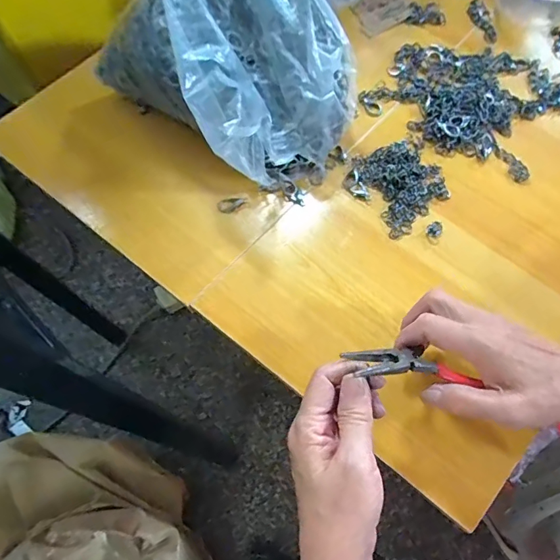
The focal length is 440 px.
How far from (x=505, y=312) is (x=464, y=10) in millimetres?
390

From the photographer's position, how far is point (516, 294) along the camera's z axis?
14.52 inches

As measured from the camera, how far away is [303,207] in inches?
17.15

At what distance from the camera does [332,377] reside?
26.9cm

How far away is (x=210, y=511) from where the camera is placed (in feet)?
2.465

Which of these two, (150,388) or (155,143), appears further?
(150,388)

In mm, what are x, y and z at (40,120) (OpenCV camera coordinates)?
(-223, -145, 512)

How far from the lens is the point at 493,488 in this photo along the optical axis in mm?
288

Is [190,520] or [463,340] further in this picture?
[190,520]

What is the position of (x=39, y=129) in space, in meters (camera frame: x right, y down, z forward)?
(-0.223, -0.136, 0.508)

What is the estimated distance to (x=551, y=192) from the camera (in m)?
0.409

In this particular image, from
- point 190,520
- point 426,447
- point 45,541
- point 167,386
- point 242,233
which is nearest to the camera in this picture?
point 426,447

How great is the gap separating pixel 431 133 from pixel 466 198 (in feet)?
0.263

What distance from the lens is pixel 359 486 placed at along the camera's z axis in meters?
0.228

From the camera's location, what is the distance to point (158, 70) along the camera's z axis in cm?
44.2

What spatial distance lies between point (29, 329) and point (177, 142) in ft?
0.743

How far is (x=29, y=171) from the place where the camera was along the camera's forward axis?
19.38 inches

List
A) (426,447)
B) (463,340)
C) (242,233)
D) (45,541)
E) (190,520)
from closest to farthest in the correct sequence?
(463,340), (426,447), (242,233), (45,541), (190,520)

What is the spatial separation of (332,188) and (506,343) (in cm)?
24.4

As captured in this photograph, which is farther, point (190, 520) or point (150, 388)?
point (150, 388)

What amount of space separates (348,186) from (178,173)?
0.166m

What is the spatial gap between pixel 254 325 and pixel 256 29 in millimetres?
267

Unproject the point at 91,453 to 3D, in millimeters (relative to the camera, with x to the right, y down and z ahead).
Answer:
(-292, 282, 724)
